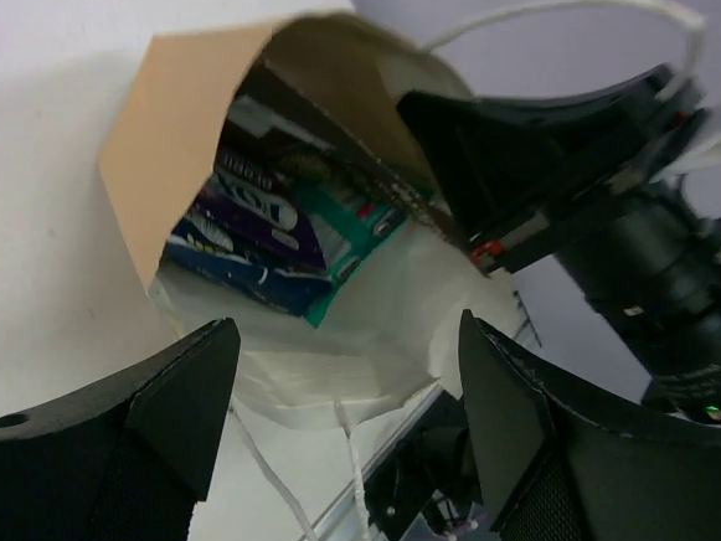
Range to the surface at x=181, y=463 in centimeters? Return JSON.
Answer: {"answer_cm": 10.9}
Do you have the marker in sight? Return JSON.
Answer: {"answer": false}
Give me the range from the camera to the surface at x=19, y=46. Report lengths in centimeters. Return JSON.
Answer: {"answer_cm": 37.6}
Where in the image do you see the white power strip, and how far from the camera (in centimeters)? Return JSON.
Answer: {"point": null, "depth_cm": null}
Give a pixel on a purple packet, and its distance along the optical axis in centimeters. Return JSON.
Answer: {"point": [256, 214], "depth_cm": 34.4}
